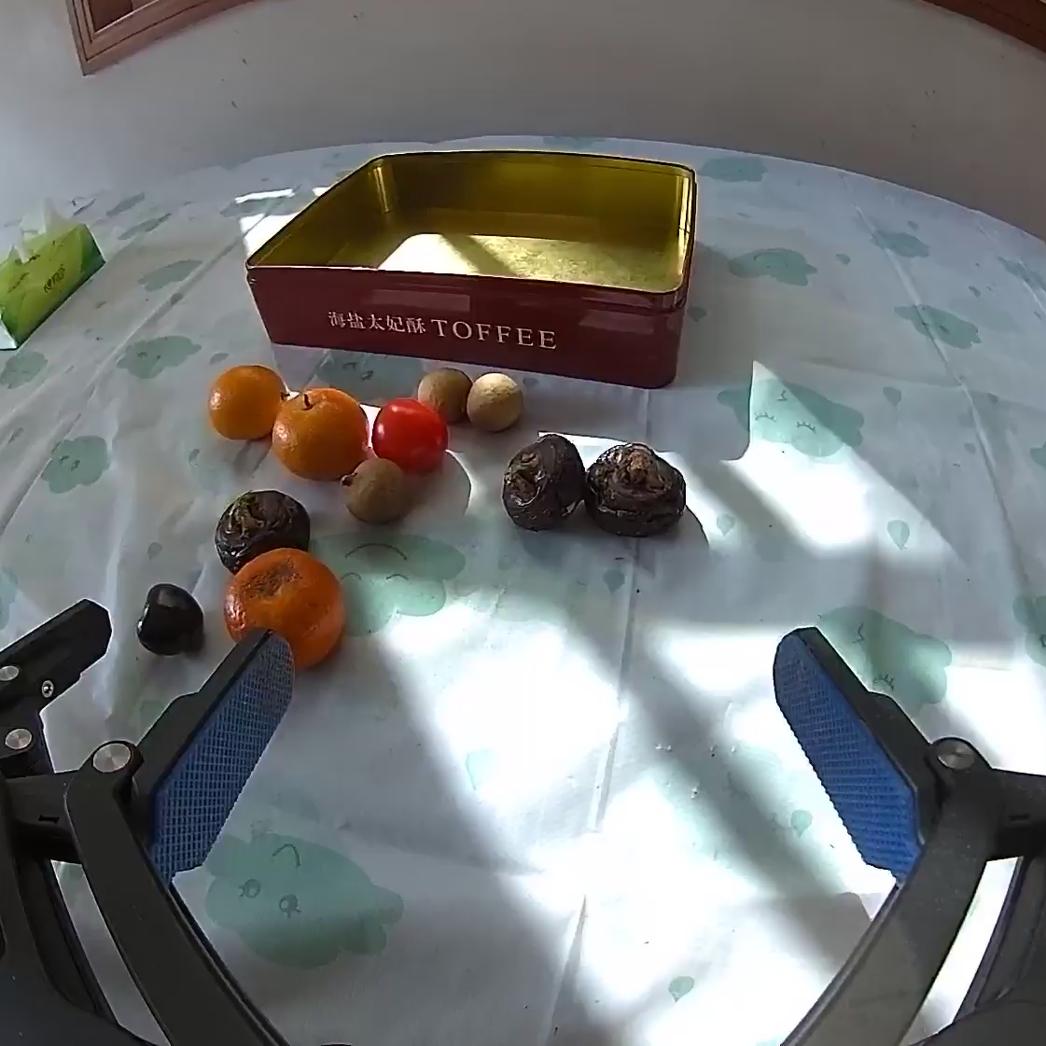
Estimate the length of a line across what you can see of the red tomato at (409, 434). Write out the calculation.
Actual span ≈ 3.1 cm
Opposite edges: (376, 415), (443, 454)
Apparent span = √((443 - 376)² + (454 - 415)²) = 78 px
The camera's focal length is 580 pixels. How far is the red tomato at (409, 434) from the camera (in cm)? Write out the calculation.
Depth = focal length · actual span / apparent span = 580 · 3.1 / 78 = 23.1 cm
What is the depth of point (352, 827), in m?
0.144
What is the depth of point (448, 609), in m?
0.195
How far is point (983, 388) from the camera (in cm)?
25.7
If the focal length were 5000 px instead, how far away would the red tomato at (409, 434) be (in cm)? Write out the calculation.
Depth = focal length · actual span / apparent span = 5000 · 3.1 / 78 = 198.7 cm
